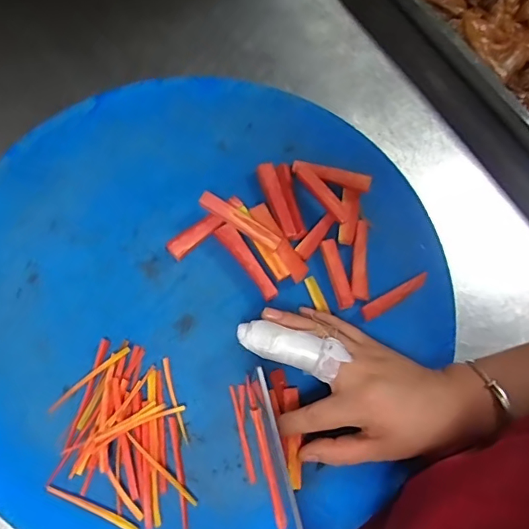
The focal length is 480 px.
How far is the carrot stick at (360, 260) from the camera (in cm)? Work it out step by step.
Edge pixels: (359, 220), (360, 300)
Real size ≈ 6.7 cm
Size in the image = √((360 − 359)² + (300 − 220)²) = 80 px
Depth = focal length × real size ÷ size in the image = 480 × 6.7 ÷ 80 = 40.2 cm
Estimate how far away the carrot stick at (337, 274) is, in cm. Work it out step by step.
Edge pixels: (326, 239), (348, 308)
Real size ≈ 6.0 cm
Size in the image = √((348 − 326)² + (308 − 239)²) = 72 px
Depth = focal length × real size ÷ size in the image = 480 × 6.0 ÷ 72 = 40.0 cm
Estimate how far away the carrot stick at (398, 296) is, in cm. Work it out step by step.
Edge pixels: (362, 315), (426, 278)
Real size ≈ 6.2 cm
Size in the image = √((426 − 362)² + (315 − 278)²) = 74 px
Depth = focal length × real size ÷ size in the image = 480 × 6.2 ÷ 74 = 40.2 cm
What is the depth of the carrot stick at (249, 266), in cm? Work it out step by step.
Edge pixels: (221, 226), (275, 296)
Real size ≈ 7.3 cm
Size in the image = √((275 − 221)² + (296 − 226)²) = 88 px
Depth = focal length × real size ÷ size in the image = 480 × 7.3 ÷ 88 = 39.8 cm
